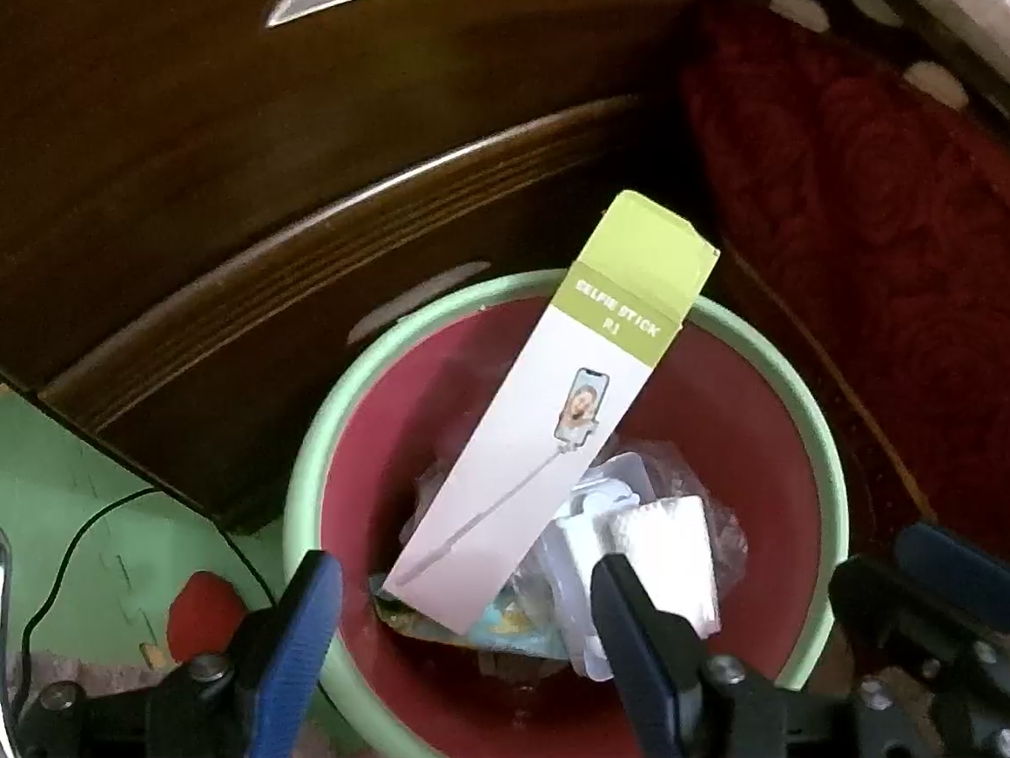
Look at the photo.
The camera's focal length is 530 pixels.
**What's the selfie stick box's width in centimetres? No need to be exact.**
5

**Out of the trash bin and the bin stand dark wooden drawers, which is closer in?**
bin stand dark wooden drawers

